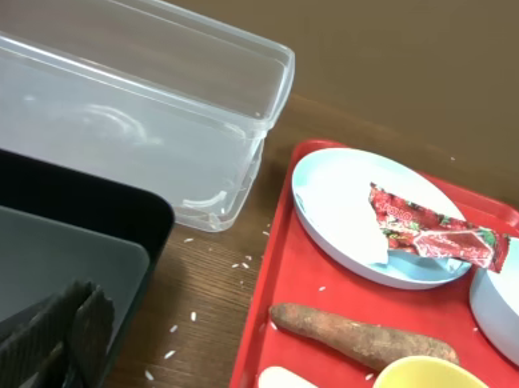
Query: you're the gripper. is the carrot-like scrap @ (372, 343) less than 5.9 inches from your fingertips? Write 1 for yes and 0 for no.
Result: 0
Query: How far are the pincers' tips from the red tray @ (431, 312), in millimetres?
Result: 286 millimetres.
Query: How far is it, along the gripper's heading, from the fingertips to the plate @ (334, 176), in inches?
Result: 12.8 inches in the pointing direction.
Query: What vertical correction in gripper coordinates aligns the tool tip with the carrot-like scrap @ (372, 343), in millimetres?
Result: You'd move 158 millimetres down.
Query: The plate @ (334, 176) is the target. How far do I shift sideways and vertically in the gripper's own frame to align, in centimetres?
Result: Move the gripper 1.6 centimetres right and 15.3 centimetres down.
